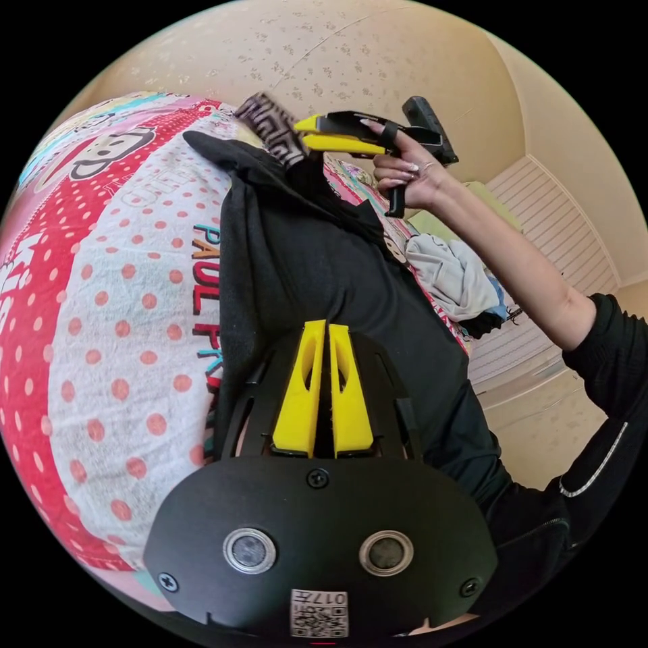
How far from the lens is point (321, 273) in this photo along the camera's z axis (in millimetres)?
181

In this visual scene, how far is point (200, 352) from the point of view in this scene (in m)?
0.076

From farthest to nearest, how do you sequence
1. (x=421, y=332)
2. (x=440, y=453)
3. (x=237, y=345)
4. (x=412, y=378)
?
(x=440, y=453) → (x=421, y=332) → (x=412, y=378) → (x=237, y=345)

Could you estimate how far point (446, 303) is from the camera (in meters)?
0.475

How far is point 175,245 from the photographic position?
0.088m

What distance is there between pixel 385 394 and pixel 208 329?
0.089 metres

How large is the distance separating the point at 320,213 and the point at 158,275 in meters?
0.220

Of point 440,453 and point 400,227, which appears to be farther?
point 400,227

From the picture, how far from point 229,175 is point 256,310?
195 millimetres

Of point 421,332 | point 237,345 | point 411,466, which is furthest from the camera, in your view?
point 421,332

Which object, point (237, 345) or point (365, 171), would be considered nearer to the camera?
point (237, 345)

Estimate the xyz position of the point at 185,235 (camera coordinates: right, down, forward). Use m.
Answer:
(-0.092, -0.063, 0.096)

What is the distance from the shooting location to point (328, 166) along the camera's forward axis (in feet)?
2.369

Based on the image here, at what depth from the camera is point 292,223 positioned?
194mm

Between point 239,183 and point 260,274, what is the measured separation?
119 mm

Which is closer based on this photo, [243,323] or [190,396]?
[190,396]

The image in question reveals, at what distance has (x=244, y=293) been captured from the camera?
0.336 feet

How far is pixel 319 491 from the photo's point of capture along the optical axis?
0.043 metres

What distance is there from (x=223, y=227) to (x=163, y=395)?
118mm

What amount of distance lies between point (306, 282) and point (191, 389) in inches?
4.95

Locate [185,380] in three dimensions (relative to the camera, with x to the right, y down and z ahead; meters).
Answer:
(-0.059, 0.021, 0.066)

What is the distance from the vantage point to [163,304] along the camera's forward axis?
72mm

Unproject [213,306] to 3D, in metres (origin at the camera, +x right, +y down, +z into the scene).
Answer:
(-0.060, -0.013, 0.092)
